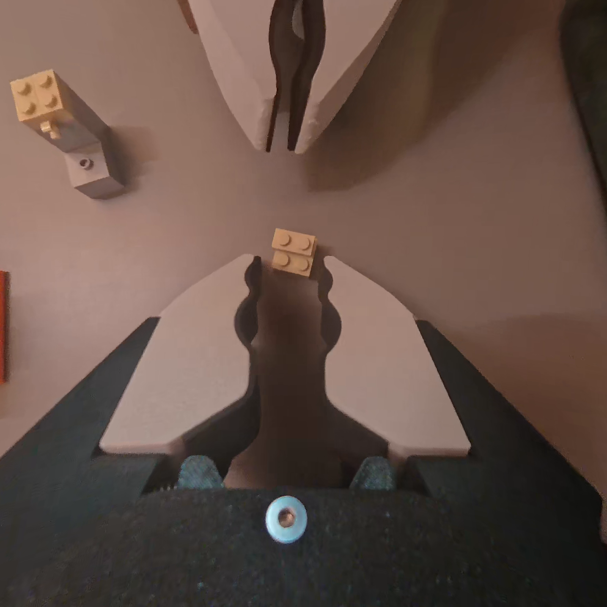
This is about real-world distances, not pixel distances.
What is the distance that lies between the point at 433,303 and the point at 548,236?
0.059 m

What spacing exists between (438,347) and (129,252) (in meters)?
0.131

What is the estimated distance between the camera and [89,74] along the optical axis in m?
0.152

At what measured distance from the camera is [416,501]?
5.4 cm

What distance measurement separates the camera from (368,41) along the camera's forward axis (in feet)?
0.318

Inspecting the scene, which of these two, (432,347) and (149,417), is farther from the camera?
(432,347)

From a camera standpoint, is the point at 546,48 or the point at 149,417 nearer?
the point at 149,417

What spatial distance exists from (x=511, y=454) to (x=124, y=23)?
0.735ft

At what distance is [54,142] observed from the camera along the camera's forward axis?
5.08 inches

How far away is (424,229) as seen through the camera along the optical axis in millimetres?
150

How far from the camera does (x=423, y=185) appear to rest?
0.151 m

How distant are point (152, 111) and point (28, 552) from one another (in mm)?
165

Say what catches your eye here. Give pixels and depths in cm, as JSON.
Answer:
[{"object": "small tan stepped plastic brick", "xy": [293, 252], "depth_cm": 14.0}, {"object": "tan four-stud plate", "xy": [39, 95], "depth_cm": 11.5}]

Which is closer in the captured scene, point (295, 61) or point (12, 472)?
point (12, 472)

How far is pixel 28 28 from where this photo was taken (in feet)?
0.503

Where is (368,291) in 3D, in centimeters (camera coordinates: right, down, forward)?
(2.0, -0.4, 10.7)

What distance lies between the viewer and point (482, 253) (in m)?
0.149

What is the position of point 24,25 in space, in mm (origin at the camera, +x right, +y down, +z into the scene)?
(-135, -136, 153)
